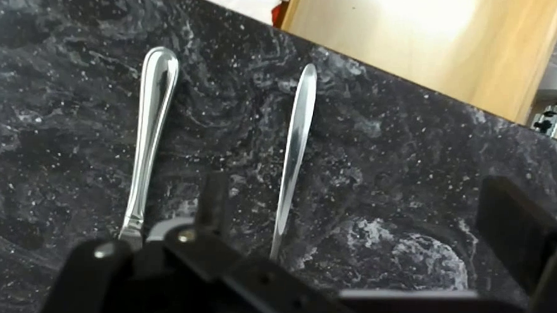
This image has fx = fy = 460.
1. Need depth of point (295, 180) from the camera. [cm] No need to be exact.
About 30cm.
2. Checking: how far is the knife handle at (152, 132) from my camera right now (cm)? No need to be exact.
About 28cm.
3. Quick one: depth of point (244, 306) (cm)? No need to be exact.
About 9cm.
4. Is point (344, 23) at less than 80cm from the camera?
Yes.
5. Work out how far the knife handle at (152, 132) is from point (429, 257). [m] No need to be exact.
About 0.20m.
